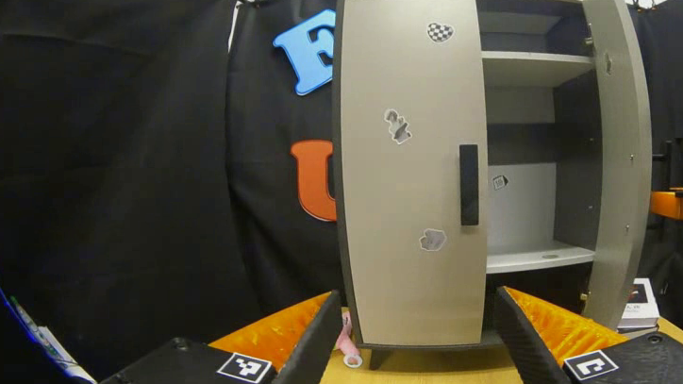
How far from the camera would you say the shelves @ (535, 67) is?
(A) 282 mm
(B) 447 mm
(B) 447 mm
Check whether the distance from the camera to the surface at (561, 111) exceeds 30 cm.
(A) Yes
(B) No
(A) Yes
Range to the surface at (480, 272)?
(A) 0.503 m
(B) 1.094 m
(A) 0.503 m
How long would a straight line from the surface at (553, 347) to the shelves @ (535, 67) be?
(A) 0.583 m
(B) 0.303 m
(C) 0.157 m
(A) 0.583 m
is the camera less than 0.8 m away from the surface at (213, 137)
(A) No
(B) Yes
(A) No
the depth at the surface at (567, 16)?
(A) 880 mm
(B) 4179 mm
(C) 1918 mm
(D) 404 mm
(D) 404 mm
